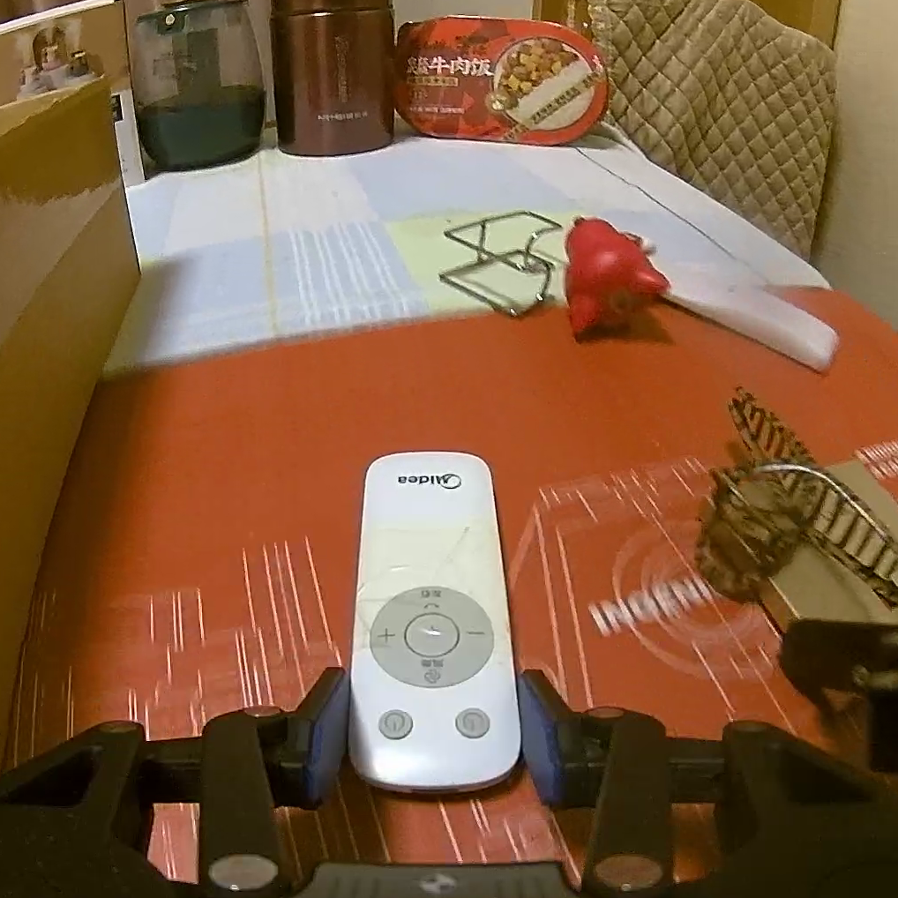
The breadth of the white Midea remote at pixel x=432, y=650 is about 39 millimeters.
Seen from the camera, of the brown flask at pixel x=333, y=21 and the white Midea remote at pixel x=432, y=650 the further one is the brown flask.
